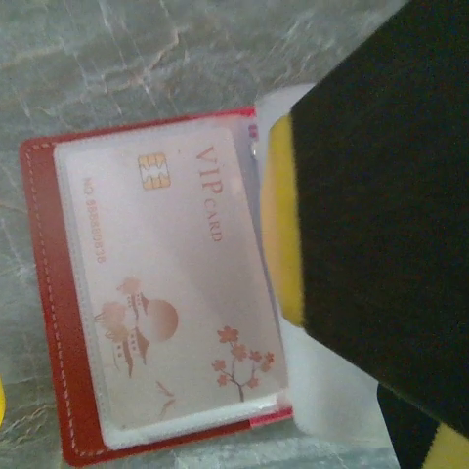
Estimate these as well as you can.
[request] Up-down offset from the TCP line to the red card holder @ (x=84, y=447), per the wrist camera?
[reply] Down: 3.6 cm
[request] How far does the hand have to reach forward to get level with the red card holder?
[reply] Approx. 0.7 cm
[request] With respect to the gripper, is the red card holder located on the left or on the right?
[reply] Left
